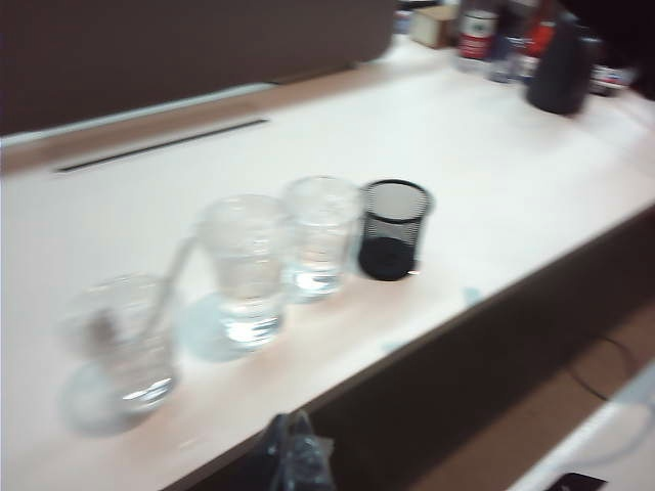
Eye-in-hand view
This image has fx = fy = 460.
Ignoring sideways offset, the cup located at column 323, row 205 is ahead of the fingertips along the gripper's axis by 40.0 cm.
